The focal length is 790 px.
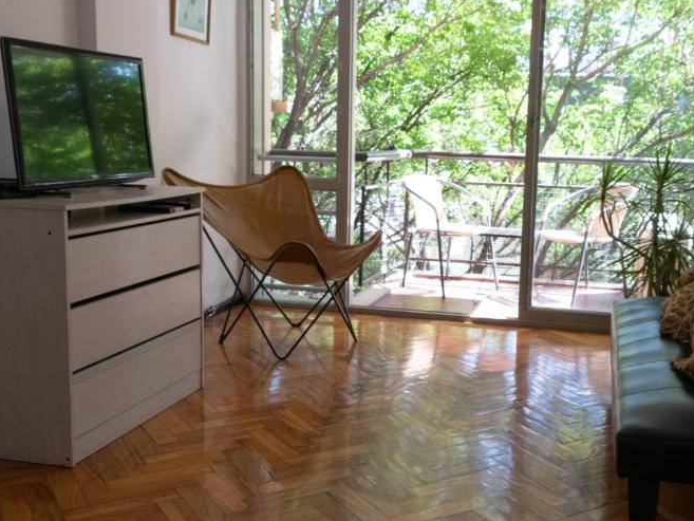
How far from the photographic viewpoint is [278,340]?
428 cm

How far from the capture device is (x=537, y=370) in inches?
148

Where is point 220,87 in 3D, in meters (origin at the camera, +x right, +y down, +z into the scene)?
(-0.75, -1.03, 4.76)

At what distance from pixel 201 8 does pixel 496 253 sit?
276 centimetres

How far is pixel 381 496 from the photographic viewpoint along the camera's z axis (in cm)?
243

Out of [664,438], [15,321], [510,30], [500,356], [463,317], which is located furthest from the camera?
[510,30]

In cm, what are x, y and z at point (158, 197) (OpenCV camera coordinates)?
(-70, -24, 304)

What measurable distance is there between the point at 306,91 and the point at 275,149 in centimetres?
43

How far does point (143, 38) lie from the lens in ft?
12.3

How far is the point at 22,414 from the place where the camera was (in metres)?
2.68

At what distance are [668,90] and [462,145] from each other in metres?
2.94

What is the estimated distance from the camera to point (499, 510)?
232 centimetres

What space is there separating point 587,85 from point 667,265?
3.70ft

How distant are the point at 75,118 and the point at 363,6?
315cm

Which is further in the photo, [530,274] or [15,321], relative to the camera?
[530,274]

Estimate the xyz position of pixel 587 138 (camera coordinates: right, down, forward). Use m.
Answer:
(1.39, -0.70, 4.43)

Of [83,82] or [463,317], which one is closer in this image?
[83,82]

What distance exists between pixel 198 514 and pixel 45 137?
4.49 ft

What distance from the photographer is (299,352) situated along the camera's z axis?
405cm

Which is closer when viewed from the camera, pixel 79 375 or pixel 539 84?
pixel 79 375

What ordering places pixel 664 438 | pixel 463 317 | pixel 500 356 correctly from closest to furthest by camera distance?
pixel 664 438, pixel 500 356, pixel 463 317

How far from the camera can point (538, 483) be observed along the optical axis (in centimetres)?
251

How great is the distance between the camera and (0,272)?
8.64 ft
